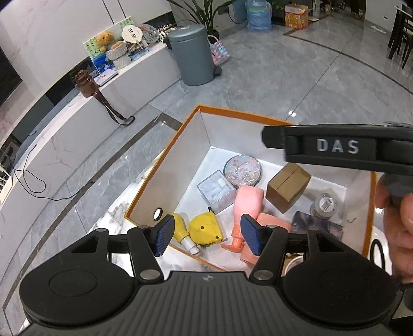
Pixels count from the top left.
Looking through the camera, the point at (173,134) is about 103.0 cm away.
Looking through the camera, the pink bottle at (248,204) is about 27.1 cm away.
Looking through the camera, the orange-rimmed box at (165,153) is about 26.8 cm away.
